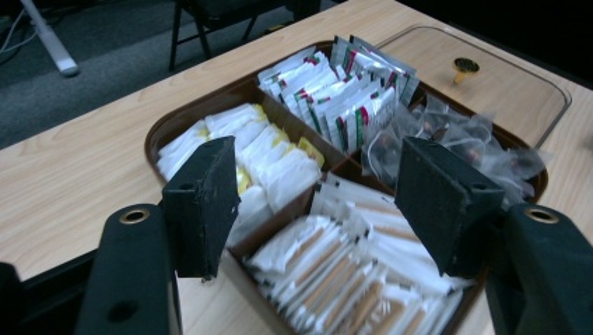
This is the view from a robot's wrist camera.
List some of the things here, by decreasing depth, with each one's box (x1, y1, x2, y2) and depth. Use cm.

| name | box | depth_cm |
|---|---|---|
| small gold cup | [453, 57, 480, 84] | 38.6 |
| clear plastic packet | [257, 46, 316, 84] | 30.8 |
| brown divided tray | [144, 40, 548, 334] | 30.4 |
| clear plastic packet | [358, 230, 473, 296] | 20.3 |
| clear plastic packet | [246, 215, 333, 274] | 20.1 |
| clear plastic packet | [313, 261, 382, 334] | 18.7 |
| clear plastic packet | [277, 244, 357, 324] | 18.3 |
| clear plastic packet | [358, 283, 422, 335] | 18.2 |

